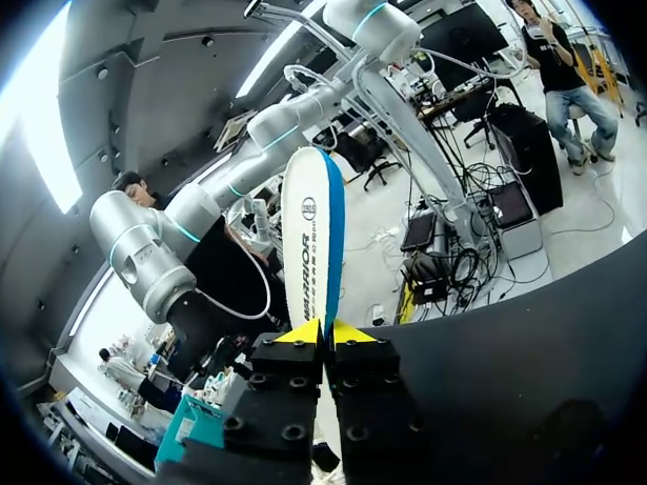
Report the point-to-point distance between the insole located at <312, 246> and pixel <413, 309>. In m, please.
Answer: 1.23
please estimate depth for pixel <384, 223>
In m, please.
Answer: 2.24
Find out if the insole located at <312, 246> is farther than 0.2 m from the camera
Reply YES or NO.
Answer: NO
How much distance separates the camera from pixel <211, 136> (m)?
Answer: 4.40
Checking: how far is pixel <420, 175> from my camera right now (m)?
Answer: 2.36
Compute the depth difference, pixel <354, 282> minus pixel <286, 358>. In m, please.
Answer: 1.85
